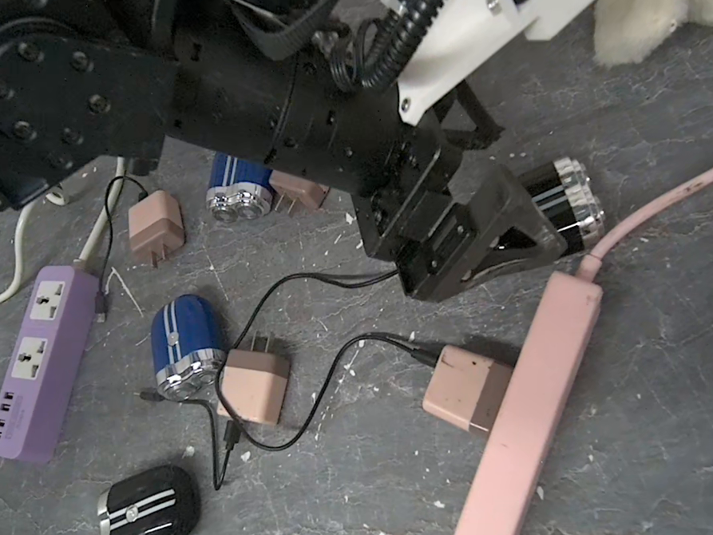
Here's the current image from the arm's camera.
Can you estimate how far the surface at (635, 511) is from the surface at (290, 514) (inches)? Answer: 8.3 in
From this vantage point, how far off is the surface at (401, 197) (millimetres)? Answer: 243 mm
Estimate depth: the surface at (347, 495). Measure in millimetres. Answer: 338 mm
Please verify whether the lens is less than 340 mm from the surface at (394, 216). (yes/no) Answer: yes
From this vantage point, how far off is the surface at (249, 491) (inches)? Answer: 14.4 in
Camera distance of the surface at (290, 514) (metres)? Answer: 0.349 m
